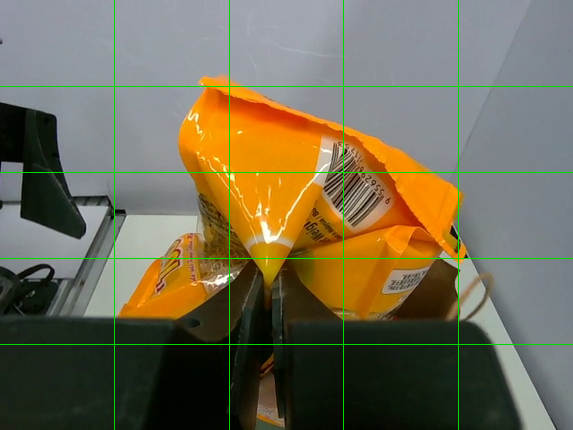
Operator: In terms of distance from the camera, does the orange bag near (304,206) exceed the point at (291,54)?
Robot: No
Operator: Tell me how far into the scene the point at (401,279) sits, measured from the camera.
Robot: 5.5 inches
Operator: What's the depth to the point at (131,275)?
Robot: 24.9 inches
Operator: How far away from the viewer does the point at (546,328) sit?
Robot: 20.2 inches
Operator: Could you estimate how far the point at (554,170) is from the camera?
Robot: 19.3 inches
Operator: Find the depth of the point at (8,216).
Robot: 28.5 inches
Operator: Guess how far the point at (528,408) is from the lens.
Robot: 19.4 inches
